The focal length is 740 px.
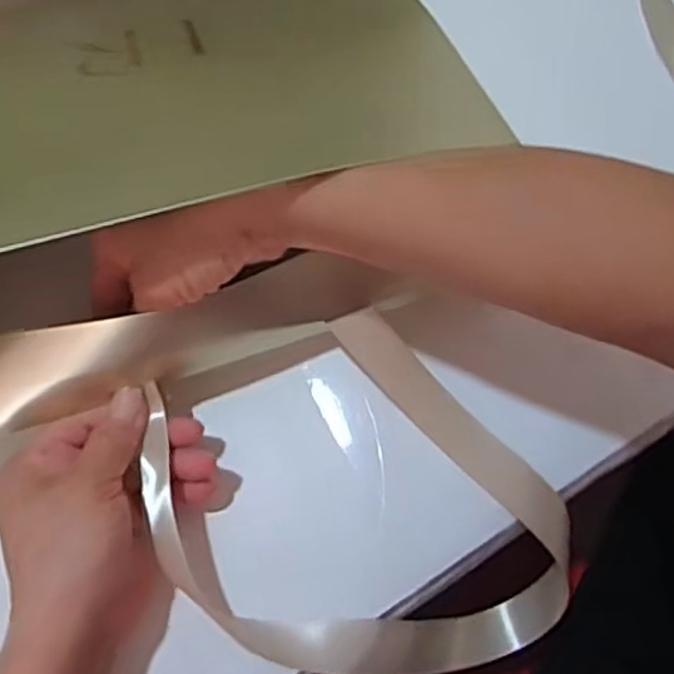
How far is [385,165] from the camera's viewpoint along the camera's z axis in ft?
0.95

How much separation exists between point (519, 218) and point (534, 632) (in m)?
0.23

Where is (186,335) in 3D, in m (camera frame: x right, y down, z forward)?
(-0.076, -0.002, 0.387)

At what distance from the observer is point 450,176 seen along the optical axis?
28.3 centimetres

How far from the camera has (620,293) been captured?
26.5 centimetres

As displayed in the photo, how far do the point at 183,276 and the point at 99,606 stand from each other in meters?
0.14

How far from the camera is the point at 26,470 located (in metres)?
0.34

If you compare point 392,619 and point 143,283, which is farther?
point 392,619

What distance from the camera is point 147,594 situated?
1.157 ft

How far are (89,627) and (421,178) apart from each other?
0.739ft

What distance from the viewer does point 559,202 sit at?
0.27 meters

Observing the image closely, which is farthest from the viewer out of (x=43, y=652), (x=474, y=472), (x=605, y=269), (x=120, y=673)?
(x=474, y=472)

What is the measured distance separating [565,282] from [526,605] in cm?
19.9

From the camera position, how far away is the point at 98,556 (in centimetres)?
32.4

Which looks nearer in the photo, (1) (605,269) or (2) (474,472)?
(1) (605,269)

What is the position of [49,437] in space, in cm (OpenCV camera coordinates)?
(-12.8, 4.4, 34.7)

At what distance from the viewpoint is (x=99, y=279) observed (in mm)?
355

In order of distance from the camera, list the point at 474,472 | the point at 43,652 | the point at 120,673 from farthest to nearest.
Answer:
the point at 474,472 → the point at 120,673 → the point at 43,652

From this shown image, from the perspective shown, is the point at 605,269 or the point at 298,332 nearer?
the point at 605,269

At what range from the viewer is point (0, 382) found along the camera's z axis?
36.5cm

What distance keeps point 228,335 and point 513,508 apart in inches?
6.65

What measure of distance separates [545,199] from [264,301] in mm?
163

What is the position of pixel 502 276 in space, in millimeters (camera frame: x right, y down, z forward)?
(65, -24, 284)
